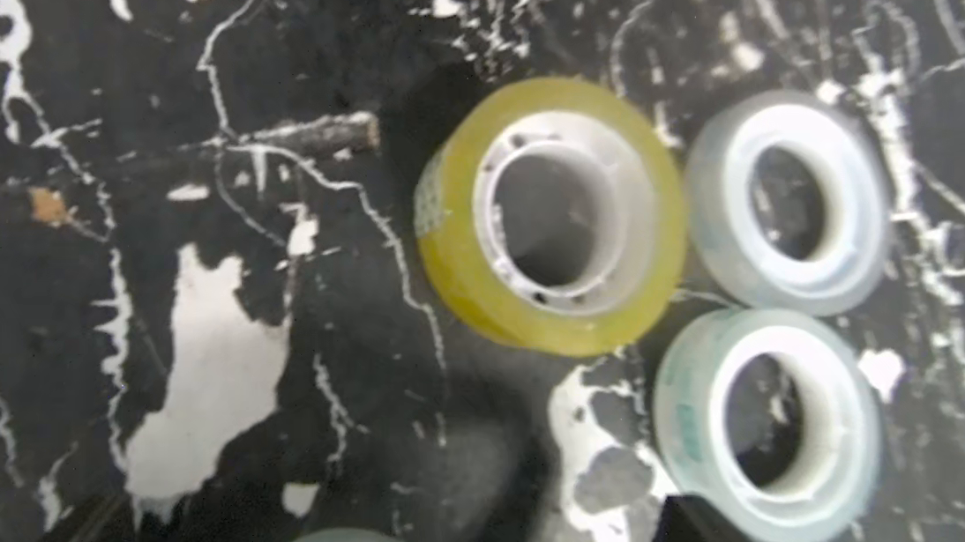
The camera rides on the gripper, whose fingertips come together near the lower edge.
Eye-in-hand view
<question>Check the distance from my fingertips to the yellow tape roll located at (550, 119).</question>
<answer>7.1 centimetres</answer>
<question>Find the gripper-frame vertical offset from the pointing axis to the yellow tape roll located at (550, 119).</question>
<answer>up: 5.0 centimetres</answer>
